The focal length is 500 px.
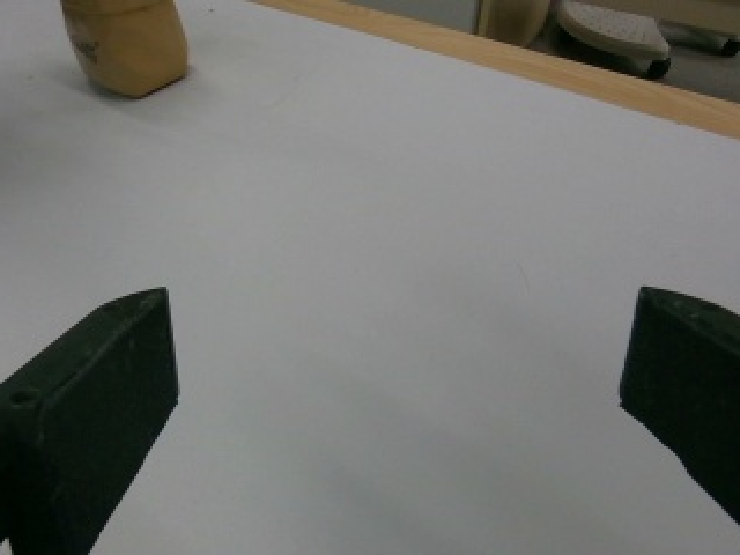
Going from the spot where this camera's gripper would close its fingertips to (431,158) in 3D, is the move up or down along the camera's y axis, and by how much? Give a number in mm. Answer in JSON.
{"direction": "up", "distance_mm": 79}

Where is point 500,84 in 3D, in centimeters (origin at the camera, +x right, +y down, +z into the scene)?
(9.6, -14.2, 37.1)

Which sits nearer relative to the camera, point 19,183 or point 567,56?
point 19,183

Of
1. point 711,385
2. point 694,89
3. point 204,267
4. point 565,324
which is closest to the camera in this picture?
point 711,385

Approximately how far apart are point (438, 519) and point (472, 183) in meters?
0.186

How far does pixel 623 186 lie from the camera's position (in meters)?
0.291

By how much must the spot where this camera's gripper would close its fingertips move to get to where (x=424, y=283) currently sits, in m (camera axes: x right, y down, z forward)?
(0.021, -0.004, 0.128)

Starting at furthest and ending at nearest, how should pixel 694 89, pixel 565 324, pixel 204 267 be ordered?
pixel 694 89 > pixel 204 267 > pixel 565 324

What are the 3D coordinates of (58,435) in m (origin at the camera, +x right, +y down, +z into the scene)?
(-0.038, 0.019, 0.059)

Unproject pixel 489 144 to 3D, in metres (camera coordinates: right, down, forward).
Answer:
(0.075, -0.084, 0.319)

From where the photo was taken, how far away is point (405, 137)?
324 mm

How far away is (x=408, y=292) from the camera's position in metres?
0.236

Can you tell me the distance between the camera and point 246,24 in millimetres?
444

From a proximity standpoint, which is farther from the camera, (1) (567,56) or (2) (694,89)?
(1) (567,56)

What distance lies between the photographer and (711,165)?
307 mm

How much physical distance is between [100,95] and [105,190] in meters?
0.118

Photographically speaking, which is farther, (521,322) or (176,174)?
(176,174)

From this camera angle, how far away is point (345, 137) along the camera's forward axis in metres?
0.324

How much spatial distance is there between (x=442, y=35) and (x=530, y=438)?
0.405 m

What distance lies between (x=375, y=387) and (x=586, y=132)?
0.233 metres

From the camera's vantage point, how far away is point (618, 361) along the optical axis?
21.2cm

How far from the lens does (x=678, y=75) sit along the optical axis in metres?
1.648

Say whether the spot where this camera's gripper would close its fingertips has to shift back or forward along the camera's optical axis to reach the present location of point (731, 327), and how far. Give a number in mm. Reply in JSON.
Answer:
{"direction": "back", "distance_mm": 33}

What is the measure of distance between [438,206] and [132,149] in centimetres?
19.5

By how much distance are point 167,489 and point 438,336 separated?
4.76 inches

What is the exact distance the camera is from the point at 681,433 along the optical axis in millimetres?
85

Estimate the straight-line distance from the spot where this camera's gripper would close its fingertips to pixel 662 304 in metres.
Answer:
0.052
